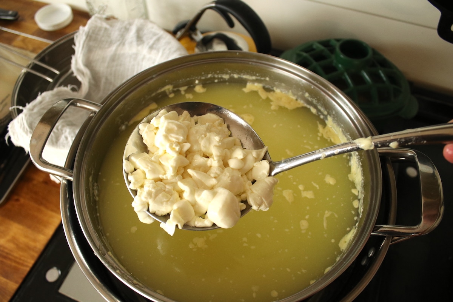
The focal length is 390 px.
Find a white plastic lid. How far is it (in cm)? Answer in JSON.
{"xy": [53, 16], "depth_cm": 57.5}
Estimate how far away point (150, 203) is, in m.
0.321
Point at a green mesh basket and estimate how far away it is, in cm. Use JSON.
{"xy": [359, 75], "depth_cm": 44.4}
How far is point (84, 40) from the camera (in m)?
0.459
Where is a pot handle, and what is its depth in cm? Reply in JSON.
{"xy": [426, 194], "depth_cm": 31.3}
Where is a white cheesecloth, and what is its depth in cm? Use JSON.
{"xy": [95, 76], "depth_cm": 47.0}
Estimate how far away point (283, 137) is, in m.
0.427
